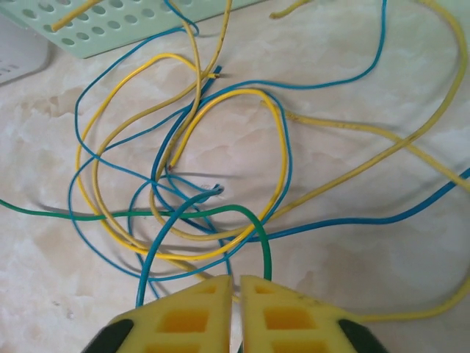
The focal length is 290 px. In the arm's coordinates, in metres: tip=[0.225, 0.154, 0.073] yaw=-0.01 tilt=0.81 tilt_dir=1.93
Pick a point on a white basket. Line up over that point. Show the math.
White basket: at (23, 48)
Spot straight below the gripper: (278, 279)
Offset right in the picture ≈ -0.200 m
Offset up in the picture ≈ 0.182 m
Picture right, in the arm's axes = (cos(yaw), sin(yaw)) = (cos(-0.01), sin(-0.01)) = (1.000, -0.010)
Picture up, in the arm's axes = (-sin(yaw), cos(yaw)) = (0.010, 1.000)
Move = offset right × picture right + offset up × picture up = -0.200 × (1.000, -0.010) + 0.182 × (0.010, 1.000) = (-0.198, 0.184) m
New position = tip + move = (0.225, 0.154) + (-0.198, 0.184) = (0.027, 0.338) m
Length of the move = √((-0.198)² + 0.184²) = 0.270 m
Already lined up (within 0.02 m)? 0.270 ≥ 0.02, so no
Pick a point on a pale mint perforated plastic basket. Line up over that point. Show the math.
Pale mint perforated plastic basket: at (113, 23)
Spot straight below the gripper: (278, 279)
Offset right in the picture ≈ -0.106 m
Offset up in the picture ≈ 0.175 m
Picture right, in the arm's axes = (cos(yaw), sin(yaw)) = (cos(-0.01), sin(-0.01)) = (1.000, -0.010)
Picture up, in the arm's axes = (-sin(yaw), cos(yaw)) = (0.010, 1.000)
Move = offset right × picture right + offset up × picture up = -0.106 × (1.000, -0.010) + 0.175 × (0.010, 1.000) = (-0.104, 0.176) m
New position = tip + move = (0.225, 0.154) + (-0.104, 0.176) = (0.121, 0.330) m
Length of the move = √((-0.104)² + 0.176²) = 0.204 m
Already lined up (within 0.02 m)? 0.204 ≥ 0.02, so no
